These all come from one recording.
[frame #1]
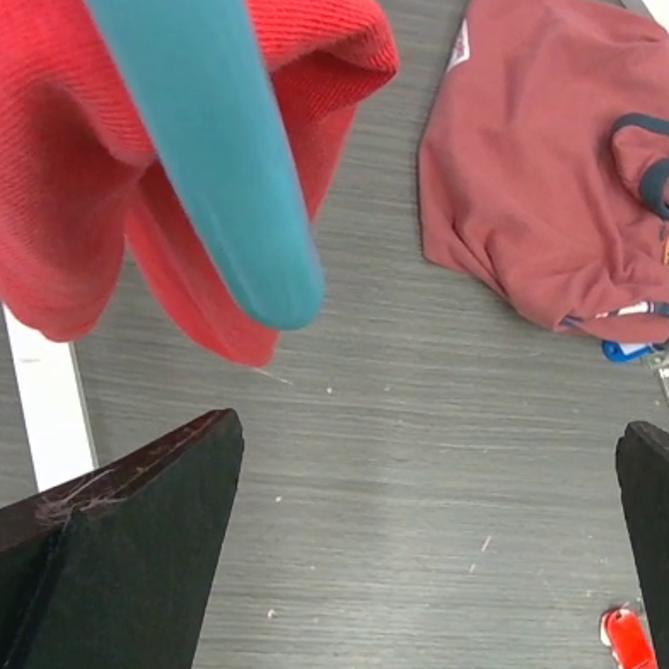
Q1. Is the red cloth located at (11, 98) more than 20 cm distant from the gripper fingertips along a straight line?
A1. No.

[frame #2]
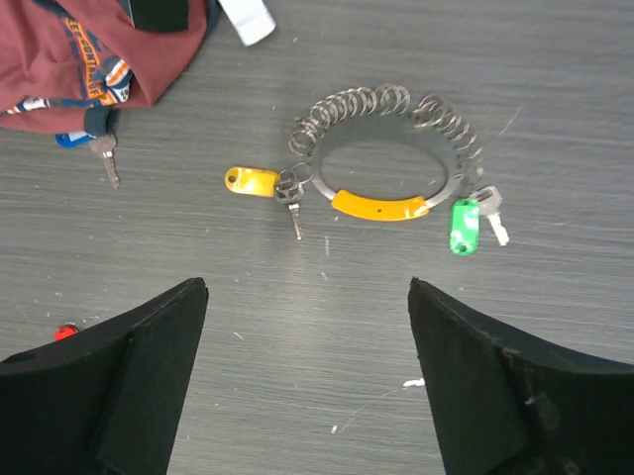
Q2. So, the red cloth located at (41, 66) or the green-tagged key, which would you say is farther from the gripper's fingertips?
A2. The red cloth.

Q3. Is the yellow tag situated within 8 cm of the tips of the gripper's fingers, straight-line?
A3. No.

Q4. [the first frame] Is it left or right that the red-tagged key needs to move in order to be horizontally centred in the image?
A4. Left.

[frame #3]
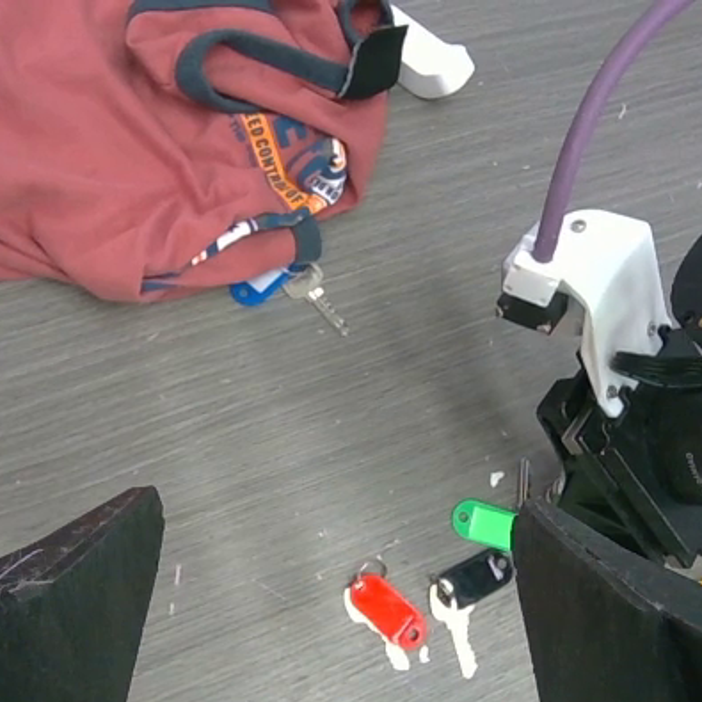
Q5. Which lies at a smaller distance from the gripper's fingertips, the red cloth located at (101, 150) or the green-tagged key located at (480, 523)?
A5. The green-tagged key.

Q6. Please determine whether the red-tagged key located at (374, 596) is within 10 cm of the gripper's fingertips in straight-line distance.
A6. No.

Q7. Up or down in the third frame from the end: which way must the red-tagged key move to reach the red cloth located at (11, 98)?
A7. Up.

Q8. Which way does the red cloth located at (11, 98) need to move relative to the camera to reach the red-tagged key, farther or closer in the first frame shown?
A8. Farther.

